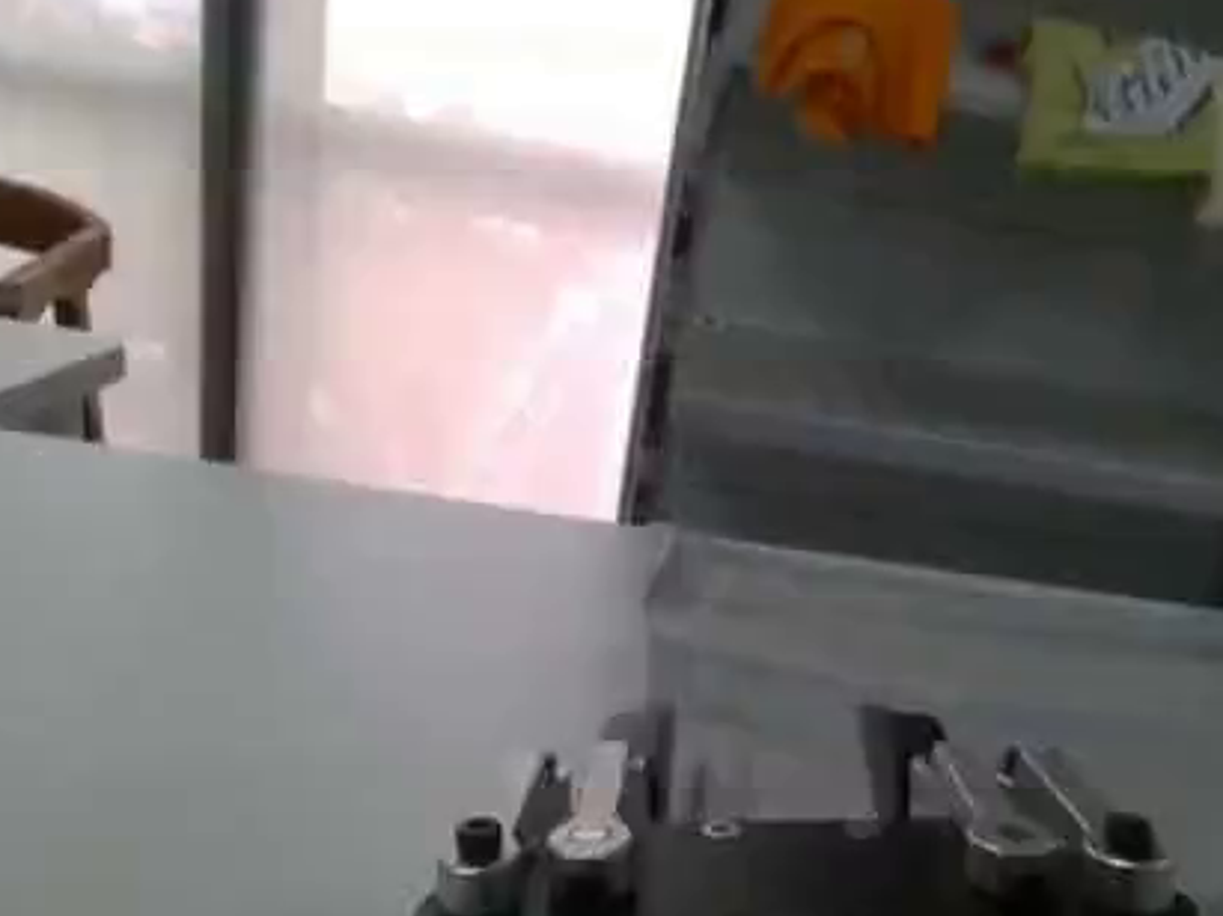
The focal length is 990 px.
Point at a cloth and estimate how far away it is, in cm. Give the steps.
Location: (861, 28)
Opposite edges: (761, 45), (948, 66)
Apparent size = √((948 - 761)² + (66 - 45)²) = 188 px
Physical size ≈ 17.8 cm
Depth = focal length × physical size / apparent size = 990 × 17.8 / 188 = 93.7 cm
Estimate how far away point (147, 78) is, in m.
1.496
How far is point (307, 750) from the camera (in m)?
0.291
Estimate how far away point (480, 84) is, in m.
1.480
